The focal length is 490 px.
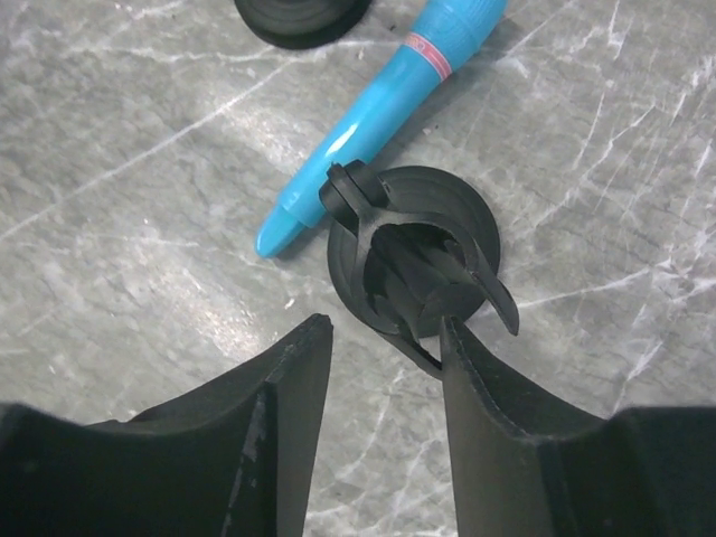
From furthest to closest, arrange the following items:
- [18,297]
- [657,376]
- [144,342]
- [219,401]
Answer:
1. [18,297]
2. [144,342]
3. [657,376]
4. [219,401]

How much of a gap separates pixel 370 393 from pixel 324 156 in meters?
0.160

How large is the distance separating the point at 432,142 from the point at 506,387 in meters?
0.272

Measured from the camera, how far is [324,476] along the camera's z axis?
0.329 metres

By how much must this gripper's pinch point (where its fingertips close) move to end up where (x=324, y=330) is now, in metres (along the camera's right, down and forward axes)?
(-0.016, -0.001, -0.013)

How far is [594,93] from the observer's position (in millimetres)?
313

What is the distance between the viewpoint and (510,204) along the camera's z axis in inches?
12.55

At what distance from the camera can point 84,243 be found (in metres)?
0.387

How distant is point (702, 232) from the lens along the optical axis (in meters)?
0.291

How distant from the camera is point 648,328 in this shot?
29.3cm

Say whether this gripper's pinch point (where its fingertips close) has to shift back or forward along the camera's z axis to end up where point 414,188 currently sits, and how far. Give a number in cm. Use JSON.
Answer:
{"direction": "forward", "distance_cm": 17.3}

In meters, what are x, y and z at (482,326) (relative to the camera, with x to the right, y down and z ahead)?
(0.083, 0.038, 0.315)

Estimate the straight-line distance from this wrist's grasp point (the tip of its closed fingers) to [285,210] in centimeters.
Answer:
19.1

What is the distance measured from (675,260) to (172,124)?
1.210 ft

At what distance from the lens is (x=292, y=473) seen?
0.100m

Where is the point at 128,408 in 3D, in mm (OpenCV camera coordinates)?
(-165, 101, 365)

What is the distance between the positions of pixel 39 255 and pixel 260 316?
0.187m

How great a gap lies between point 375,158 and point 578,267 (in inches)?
6.18

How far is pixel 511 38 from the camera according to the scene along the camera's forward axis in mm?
329

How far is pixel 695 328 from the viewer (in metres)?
0.286

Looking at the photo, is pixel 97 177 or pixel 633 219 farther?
pixel 97 177

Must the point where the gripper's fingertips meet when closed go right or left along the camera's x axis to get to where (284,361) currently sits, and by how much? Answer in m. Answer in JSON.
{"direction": "left", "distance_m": 0.023}

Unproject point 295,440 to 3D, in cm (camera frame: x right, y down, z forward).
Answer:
(-1.3, 3.6, 10.2)

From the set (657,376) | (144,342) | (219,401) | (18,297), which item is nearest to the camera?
(219,401)

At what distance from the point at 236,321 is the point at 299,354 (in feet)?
0.841

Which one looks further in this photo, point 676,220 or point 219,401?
point 676,220
